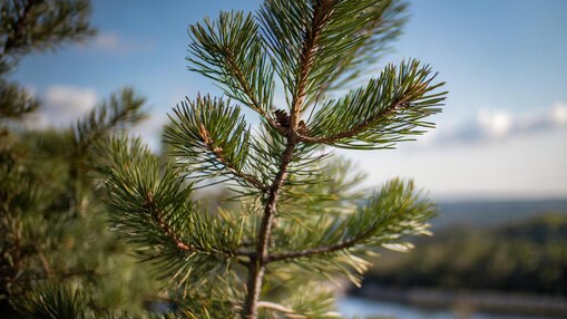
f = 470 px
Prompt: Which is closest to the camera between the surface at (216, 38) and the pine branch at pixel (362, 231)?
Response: The surface at (216, 38).

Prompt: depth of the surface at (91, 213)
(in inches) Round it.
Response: Approx. 30 in.

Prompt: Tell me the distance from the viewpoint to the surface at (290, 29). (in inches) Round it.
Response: Approx. 18 in.

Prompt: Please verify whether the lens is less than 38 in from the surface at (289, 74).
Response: Yes.

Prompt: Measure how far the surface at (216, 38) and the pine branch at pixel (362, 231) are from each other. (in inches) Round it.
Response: Approx. 11 in.

